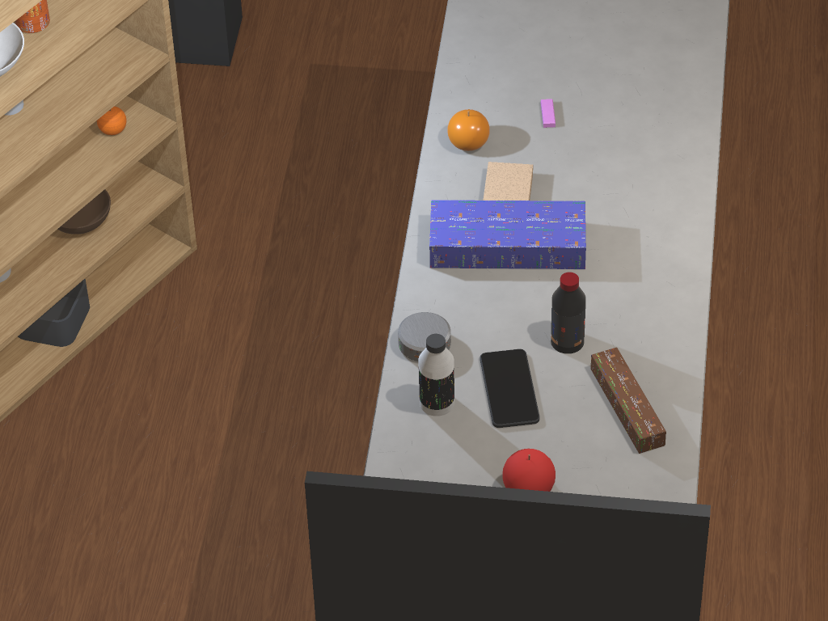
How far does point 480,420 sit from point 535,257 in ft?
1.122

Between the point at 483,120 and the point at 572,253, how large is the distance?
335 mm

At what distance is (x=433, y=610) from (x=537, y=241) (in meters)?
0.876

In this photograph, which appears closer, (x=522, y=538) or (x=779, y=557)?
(x=522, y=538)

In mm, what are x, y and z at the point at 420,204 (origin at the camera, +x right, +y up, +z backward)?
(10, 181, -4431)

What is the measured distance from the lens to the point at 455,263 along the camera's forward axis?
4.317 meters

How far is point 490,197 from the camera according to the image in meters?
4.402

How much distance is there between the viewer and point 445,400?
408.6 centimetres

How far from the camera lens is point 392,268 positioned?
556.4 centimetres

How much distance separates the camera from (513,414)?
4096 mm

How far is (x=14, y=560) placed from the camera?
5.051 meters

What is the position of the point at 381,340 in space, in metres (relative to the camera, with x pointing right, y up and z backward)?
(-0.068, -0.063, -5.424)

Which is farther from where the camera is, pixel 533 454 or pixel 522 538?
pixel 533 454

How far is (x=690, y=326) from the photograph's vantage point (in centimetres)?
422.8

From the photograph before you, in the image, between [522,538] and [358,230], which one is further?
[358,230]

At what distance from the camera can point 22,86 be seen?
4.865 metres

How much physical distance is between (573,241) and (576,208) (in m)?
0.078

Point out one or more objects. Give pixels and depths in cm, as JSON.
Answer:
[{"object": "box", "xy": [628, 400], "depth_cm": 407.5}]
